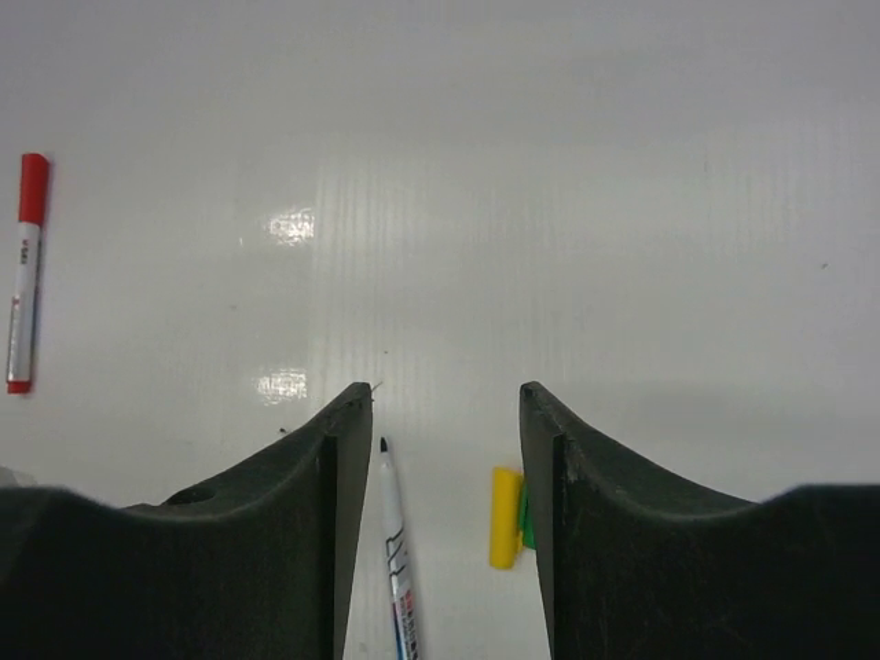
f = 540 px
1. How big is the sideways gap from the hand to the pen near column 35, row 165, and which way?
left by 24.4 centimeters
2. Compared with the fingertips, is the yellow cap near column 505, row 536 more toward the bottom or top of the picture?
bottom
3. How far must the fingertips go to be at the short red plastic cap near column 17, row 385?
29.4 centimeters
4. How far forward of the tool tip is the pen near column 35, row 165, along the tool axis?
19.5 centimeters
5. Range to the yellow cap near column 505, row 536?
22.7 centimeters
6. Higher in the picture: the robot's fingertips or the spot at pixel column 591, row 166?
the spot at pixel column 591, row 166
